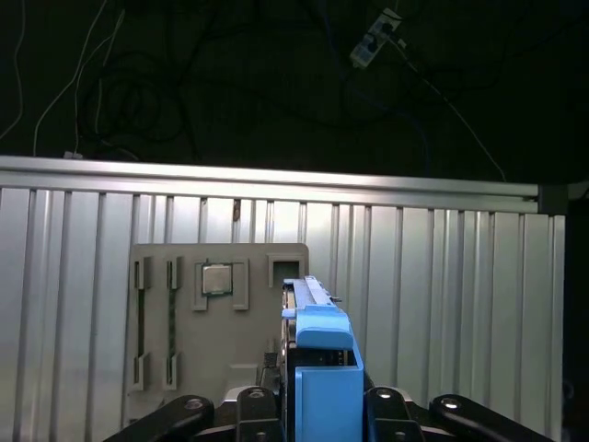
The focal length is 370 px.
Operator: Where along the depth axis is the disk at <317, 345>, counting from the camera? (in meters)
Robot: 0.120
Operator: Which of the two, the spot at pixel <273, 35> or the spot at pixel <388, 330>, is further from the camera?
Robot: spot at pixel <273, 35>
Operator: Work out how far the spot at pixel <299, 94> is from the camera's viewpoint. (in meters)
Robot: 1.245
Operator: How far does the spot at pixel <372, 239> lie from the point of view of this shot? (in meters)
Robot: 0.443
Operator: What distance separates the spot at pixel <549, 384> from the camera? (in meters)
Robot: 0.448
Operator: From where this photo was taken, how far away is the spot at pixel <474, 322>? (in meters)
Robot: 0.446
Operator: Can you estimate how far the spot at pixel <372, 239> is from the disk at <317, 345>? (in meters)
Robot: 0.335
